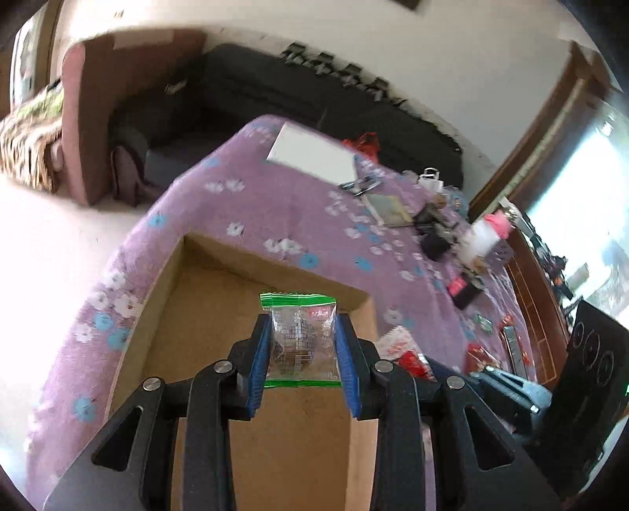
| open cardboard box pixel | <205, 315> |
| spatial distance the purple flowered cloth at <275, 212> to the point at <493, 352> | 0.48 m |
| the white sheet observed depth | 0.48 m |
